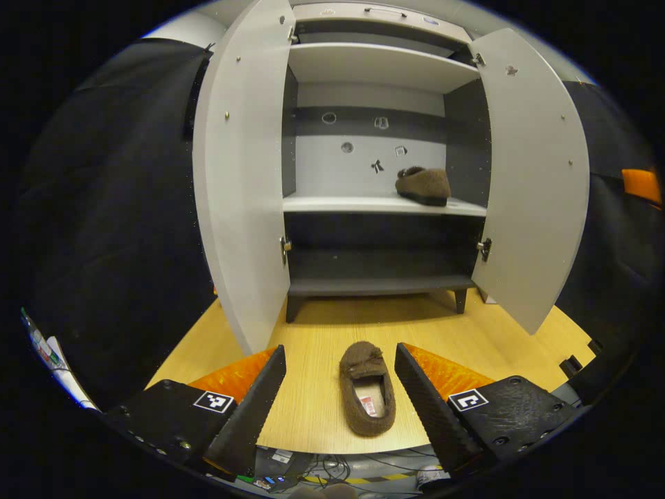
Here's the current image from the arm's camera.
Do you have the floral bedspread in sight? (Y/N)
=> N.
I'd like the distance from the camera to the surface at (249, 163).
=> 23.8 cm.
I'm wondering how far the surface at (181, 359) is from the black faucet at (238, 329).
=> Not in the image.
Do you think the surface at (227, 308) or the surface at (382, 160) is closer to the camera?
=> The surface at (227, 308).
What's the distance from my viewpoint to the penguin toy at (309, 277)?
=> Penguin toy not visible.
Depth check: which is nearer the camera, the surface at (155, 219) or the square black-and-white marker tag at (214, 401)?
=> The square black-and-white marker tag at (214, 401).
